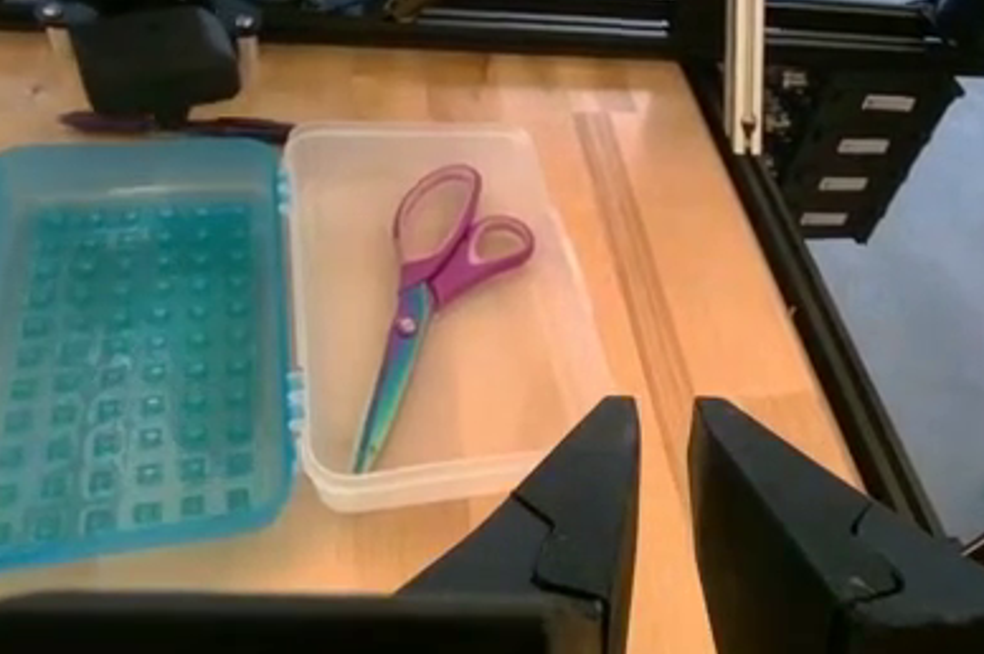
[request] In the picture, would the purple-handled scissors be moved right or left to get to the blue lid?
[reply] left
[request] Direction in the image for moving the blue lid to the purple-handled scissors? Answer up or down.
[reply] up
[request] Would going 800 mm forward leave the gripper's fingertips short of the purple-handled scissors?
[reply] No.
